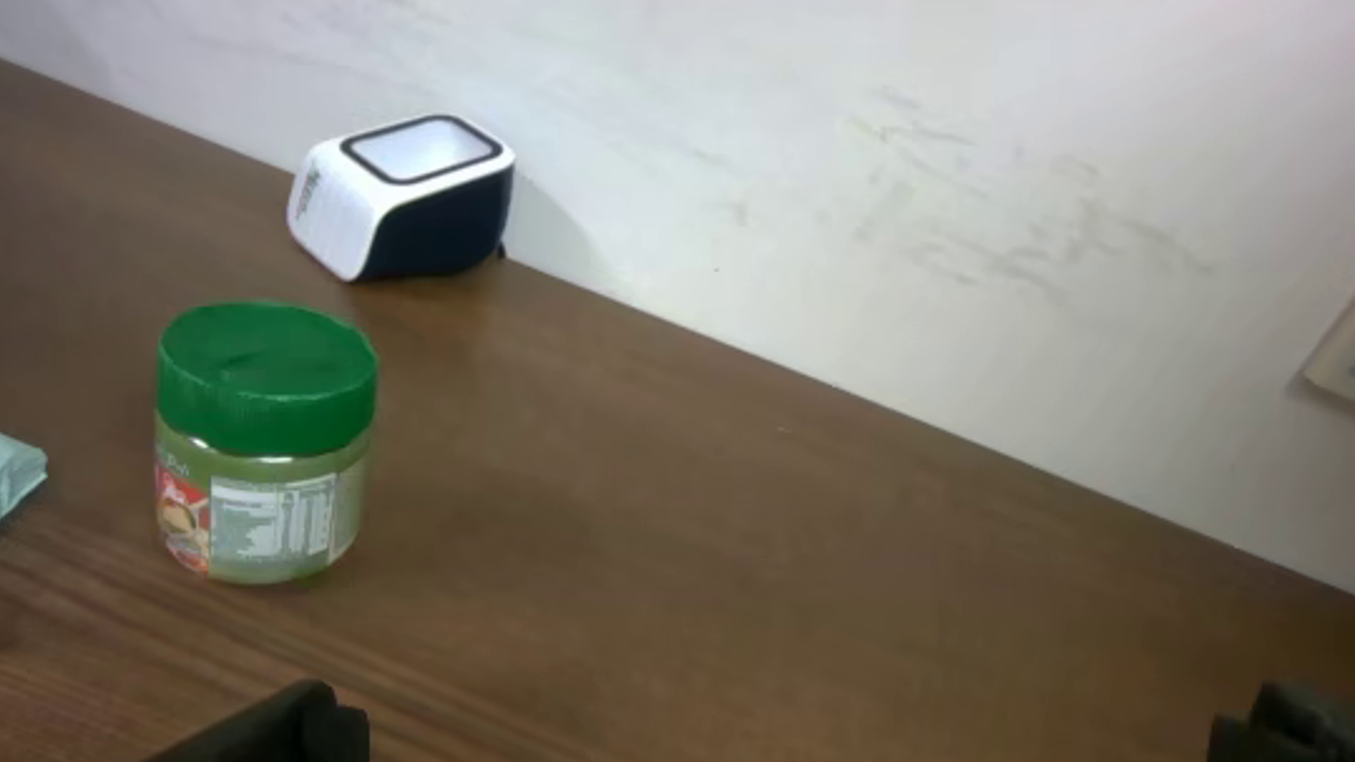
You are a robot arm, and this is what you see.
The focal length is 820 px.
Find the distance between the jar at pixel (267,365) and the camera.
a) 26.7 centimeters
b) 15.4 centimeters
a
What size is the jar at pixel (267,365) along its longest edge?
a) 10.0 centimeters
b) 5.3 centimeters
c) 35.7 centimeters
d) 18.9 centimeters
a
